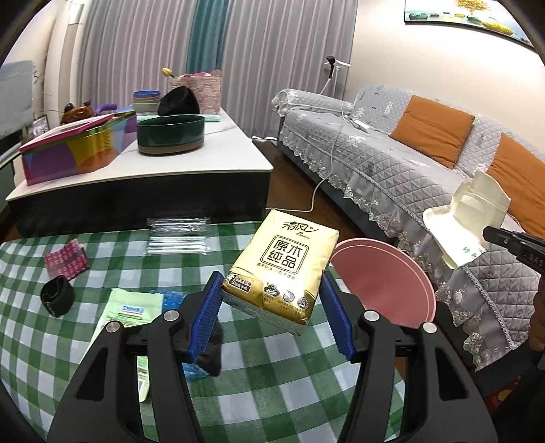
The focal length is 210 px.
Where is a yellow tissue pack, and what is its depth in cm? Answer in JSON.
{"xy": [273, 282], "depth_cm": 10.6}
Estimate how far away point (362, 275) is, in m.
0.465
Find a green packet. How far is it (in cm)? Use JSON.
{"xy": [129, 308], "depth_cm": 18.4}
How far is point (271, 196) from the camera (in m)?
1.111
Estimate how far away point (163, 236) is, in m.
0.296
